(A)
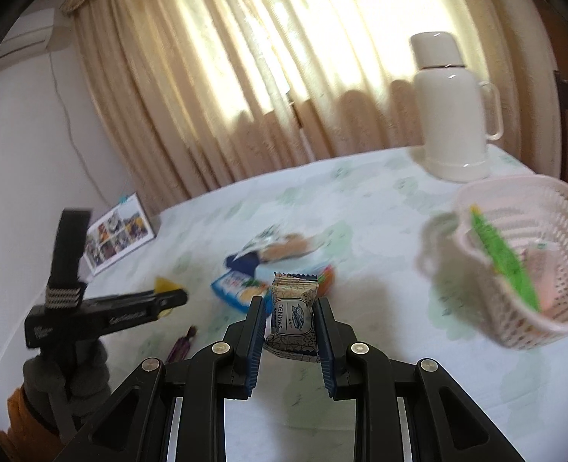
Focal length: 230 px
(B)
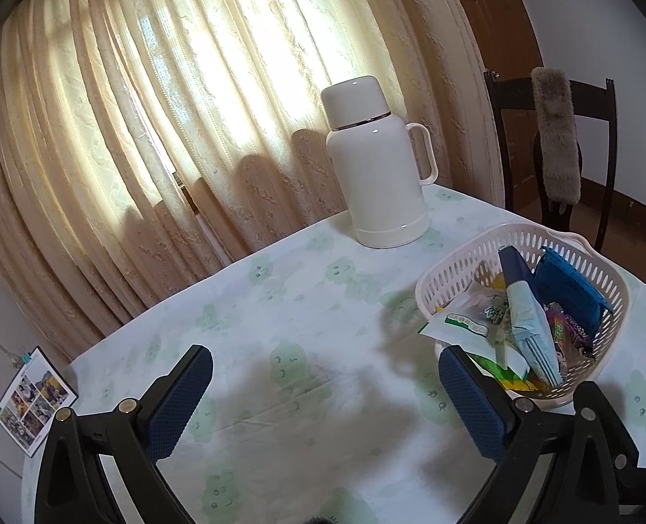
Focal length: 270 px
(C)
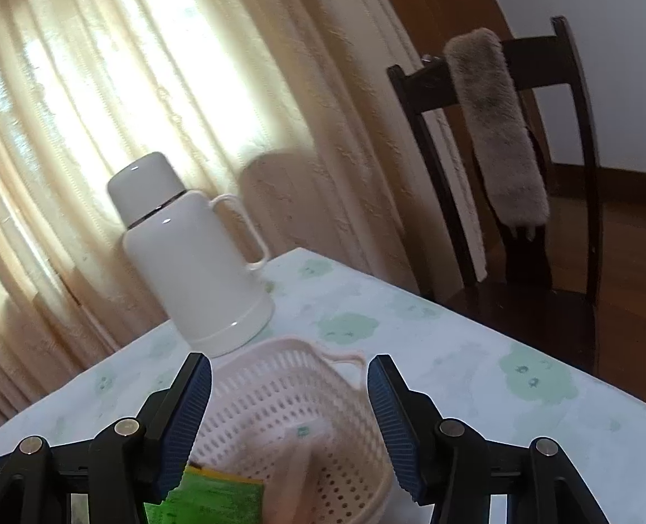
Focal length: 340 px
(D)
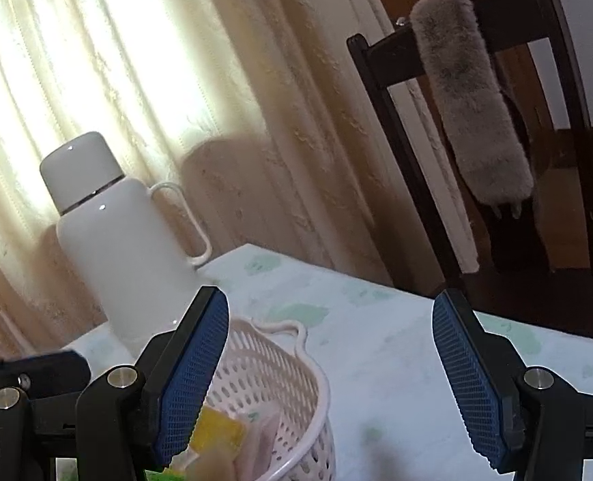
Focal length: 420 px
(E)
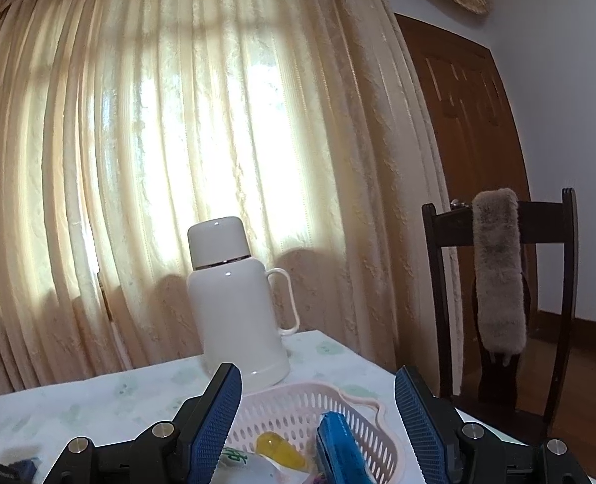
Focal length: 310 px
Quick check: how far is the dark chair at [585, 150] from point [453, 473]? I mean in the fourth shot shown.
~0.568 m.
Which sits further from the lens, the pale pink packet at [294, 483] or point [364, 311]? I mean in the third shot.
Point [364, 311].
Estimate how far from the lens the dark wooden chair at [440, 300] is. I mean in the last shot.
~0.734 m.
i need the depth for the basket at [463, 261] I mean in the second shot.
~0.226 m.
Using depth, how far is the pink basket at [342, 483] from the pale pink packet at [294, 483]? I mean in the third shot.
~0.029 m.
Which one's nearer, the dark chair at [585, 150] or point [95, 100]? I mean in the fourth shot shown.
The dark chair at [585, 150].
